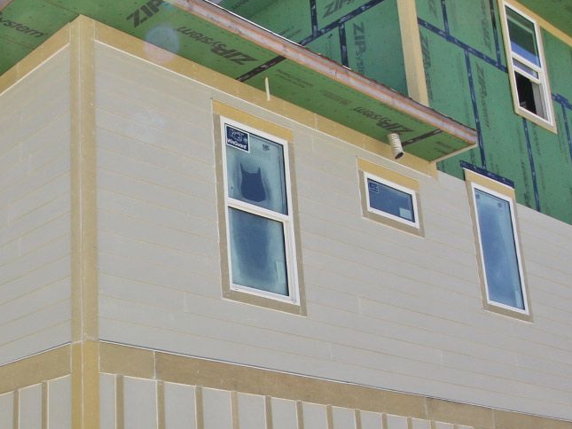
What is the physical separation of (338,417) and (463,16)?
594 centimetres

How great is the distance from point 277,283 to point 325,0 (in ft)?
16.7

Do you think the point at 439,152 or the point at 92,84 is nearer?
the point at 92,84

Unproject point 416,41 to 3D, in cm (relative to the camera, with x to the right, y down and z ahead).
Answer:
(137, -186, 1041)

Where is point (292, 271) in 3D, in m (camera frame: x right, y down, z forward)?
(0.04, 0.49, 7.73)

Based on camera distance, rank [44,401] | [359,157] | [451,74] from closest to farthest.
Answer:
[44,401], [359,157], [451,74]

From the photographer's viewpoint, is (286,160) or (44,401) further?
(286,160)

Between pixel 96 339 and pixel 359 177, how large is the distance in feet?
12.5

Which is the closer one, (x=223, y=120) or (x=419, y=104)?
(x=223, y=120)

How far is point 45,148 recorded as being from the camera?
6.75 meters

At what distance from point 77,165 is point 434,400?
13.9 feet

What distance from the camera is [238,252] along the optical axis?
7.36m

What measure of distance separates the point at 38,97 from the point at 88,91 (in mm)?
589

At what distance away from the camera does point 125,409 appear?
5912 millimetres

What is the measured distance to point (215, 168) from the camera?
748 cm

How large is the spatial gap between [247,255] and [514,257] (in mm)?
4375

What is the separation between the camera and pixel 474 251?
10076mm

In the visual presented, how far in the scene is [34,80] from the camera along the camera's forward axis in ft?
23.5

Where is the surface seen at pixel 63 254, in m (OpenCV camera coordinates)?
(-1.57, 0.28, 6.23)

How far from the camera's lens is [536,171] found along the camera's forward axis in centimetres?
1185

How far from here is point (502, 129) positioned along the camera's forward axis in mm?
11508

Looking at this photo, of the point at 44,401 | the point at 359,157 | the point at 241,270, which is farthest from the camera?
the point at 359,157

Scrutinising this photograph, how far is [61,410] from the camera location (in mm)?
5803
